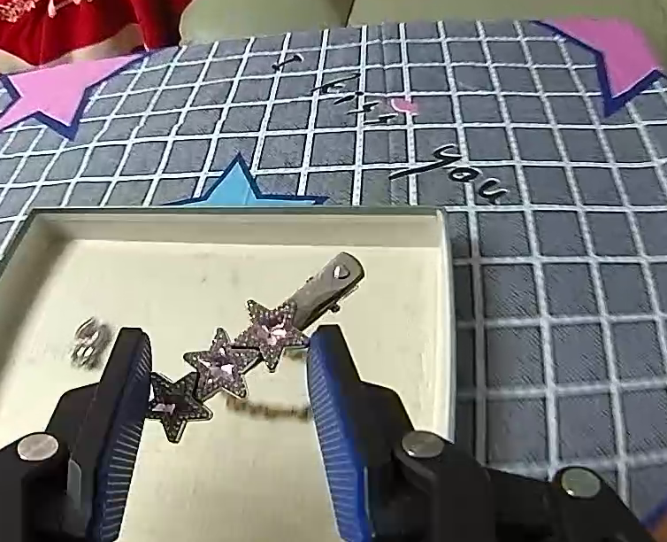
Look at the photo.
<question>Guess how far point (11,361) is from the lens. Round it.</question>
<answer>around 0.31 m</answer>
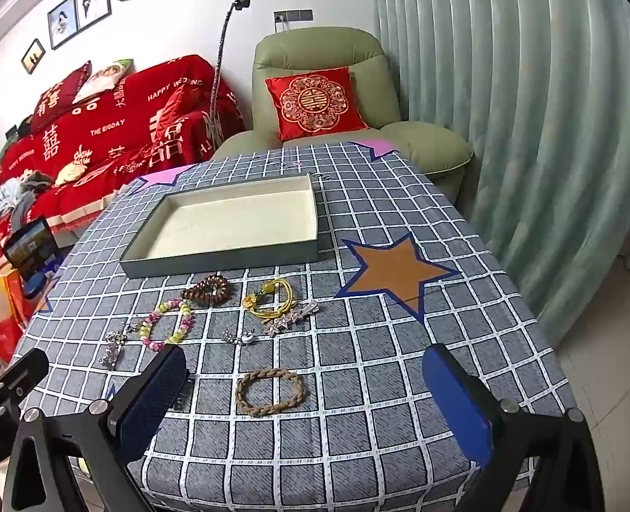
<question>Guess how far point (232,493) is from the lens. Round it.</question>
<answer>around 0.15 m</answer>
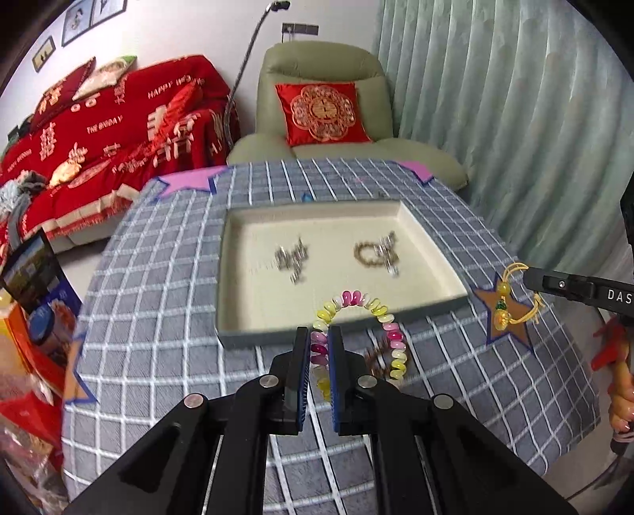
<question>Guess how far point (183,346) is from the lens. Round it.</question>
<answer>around 0.22 m</answer>
